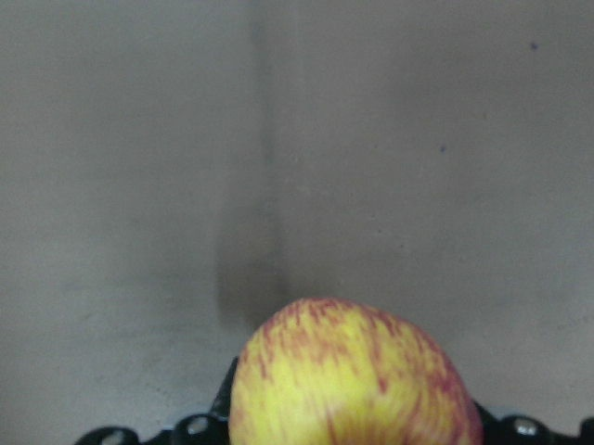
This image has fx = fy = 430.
(1) Could you estimate how far the surface at [434, 162] is from the camera?
1. 24.5 cm
2. 39.0 cm
3. 15.4 cm
4. 9.7 cm
Solution: 3
(2) Report the point-to-point distance between the surface at [214, 184] and the surface at [552, 428].
1. 28.5 cm
2. 15.6 cm
Solution: 2
(3) Give me the depth of the surface at [7, 426].
1. 16.2 cm
2. 30.0 cm
Solution: 1
(4) Find which of the surface at [290, 311] and the surface at [214, 184] lies farther from the camera.
1. the surface at [290, 311]
2. the surface at [214, 184]
Solution: 2
(5) does the surface at [552, 428] sit further than 30 cm away from the lens
1. No
2. Yes
Solution: 1
